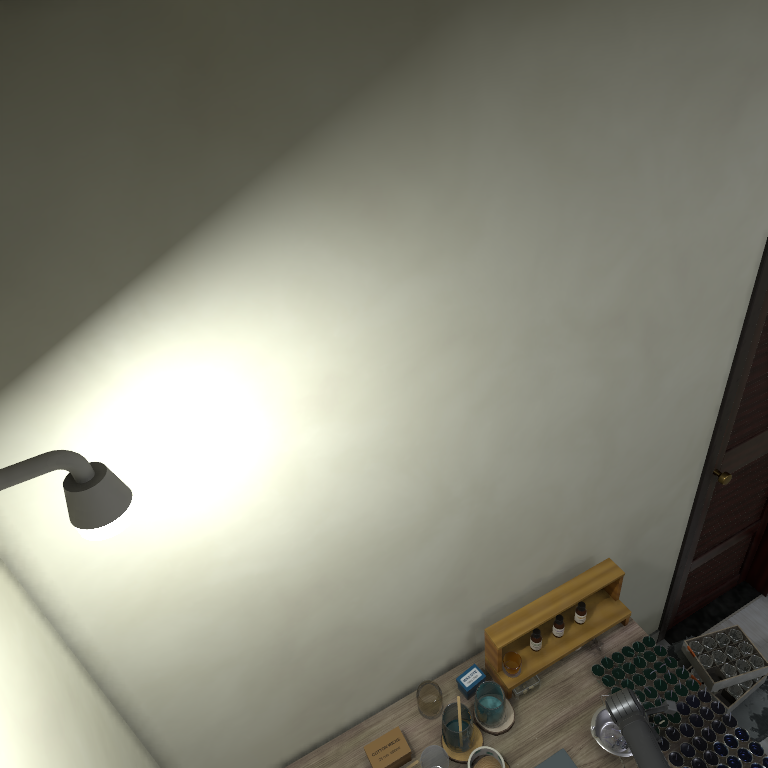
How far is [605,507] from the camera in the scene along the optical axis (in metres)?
1.847

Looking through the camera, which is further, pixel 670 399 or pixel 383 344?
pixel 670 399

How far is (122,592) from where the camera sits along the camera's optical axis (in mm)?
1140

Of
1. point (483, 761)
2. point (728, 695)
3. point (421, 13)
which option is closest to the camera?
point (421, 13)

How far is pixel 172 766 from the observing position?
4.849 feet

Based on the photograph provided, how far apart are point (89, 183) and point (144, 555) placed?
0.670 meters

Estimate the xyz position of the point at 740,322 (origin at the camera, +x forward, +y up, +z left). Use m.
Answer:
(1.684, 0.171, -0.989)

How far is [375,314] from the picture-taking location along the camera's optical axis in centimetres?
109.6

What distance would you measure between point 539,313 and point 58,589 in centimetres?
106.4

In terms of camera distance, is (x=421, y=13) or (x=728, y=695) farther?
(x=728, y=695)

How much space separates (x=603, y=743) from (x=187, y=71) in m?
1.851

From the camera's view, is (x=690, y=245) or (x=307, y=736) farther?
(x=307, y=736)

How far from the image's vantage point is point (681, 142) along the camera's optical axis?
1.239 meters

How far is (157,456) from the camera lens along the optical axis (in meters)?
1.031

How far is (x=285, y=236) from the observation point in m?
0.943

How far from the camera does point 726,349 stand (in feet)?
5.644

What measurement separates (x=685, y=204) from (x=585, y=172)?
331mm

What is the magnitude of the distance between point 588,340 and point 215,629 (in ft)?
3.464

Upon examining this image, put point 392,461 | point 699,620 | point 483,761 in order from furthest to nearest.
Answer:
point 699,620
point 483,761
point 392,461

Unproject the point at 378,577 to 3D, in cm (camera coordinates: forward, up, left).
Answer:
(148.8, -47.5, 1.3)

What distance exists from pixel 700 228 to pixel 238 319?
3.563 ft

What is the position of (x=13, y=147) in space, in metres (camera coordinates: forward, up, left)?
(0.728, 0.284, 0.445)

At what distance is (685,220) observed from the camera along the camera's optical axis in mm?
1364
